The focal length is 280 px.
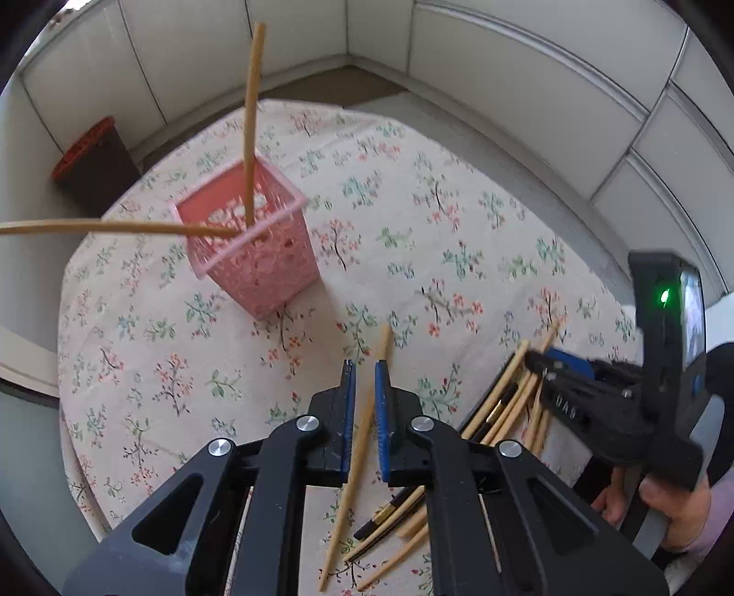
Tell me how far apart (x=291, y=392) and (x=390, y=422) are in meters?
0.15

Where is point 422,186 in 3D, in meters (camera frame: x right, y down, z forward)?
(0.060, -0.125, 0.289)

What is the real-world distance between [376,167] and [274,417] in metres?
0.28

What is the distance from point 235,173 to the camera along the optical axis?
173 millimetres

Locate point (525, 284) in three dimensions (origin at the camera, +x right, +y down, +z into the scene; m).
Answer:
(0.153, -0.016, 0.244)

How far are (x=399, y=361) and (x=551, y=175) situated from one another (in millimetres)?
748

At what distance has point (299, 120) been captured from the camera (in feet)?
1.09

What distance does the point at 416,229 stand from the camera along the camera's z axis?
0.27 meters

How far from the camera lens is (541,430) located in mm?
186

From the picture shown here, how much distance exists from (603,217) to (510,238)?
1.794 ft

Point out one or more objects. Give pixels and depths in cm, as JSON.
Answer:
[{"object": "single chopstick", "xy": [363, 422], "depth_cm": 19.7}, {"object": "pink lattice basket", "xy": [257, 248], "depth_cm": 16.1}, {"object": "floral tablecloth", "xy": [413, 229], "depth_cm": 26.5}]

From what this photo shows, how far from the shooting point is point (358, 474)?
0.595 ft

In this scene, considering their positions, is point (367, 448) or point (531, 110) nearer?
point (367, 448)

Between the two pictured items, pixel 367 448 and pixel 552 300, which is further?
pixel 552 300

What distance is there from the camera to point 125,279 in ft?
0.80

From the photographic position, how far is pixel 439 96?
2.492 feet

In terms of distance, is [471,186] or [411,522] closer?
[411,522]

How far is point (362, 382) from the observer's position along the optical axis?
0.688 feet
